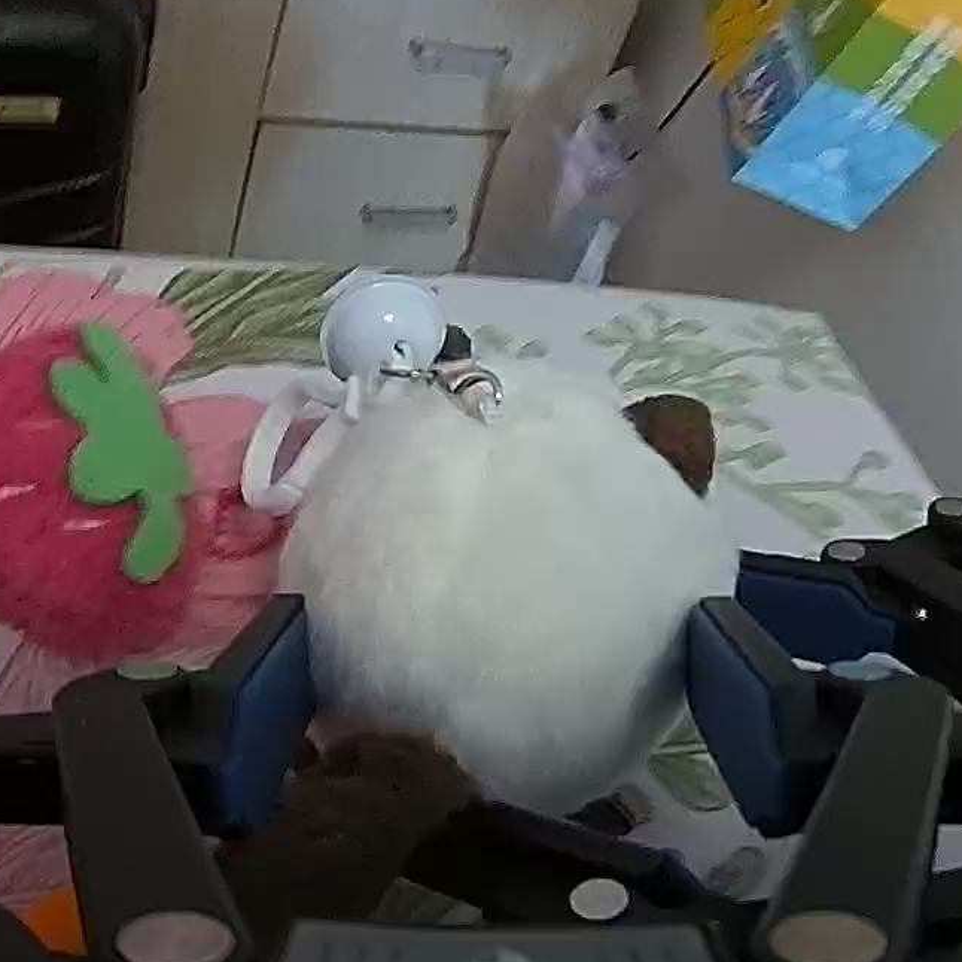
If the white plush at x=501, y=581 is tapped gently on its right side as the camera sees it, so it shifts a bit, are the brown ear at x=675, y=426 and the white plush at x=501, y=581 further apart or closer together afterwards? Answer in JSON.
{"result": "further apart"}
Sweeping the gripper from the image's right edge toward its left edge, which object does it meet first, the white plush at x=501, y=581 or the brown ear at x=675, y=426? Answer in JSON.
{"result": "the brown ear"}
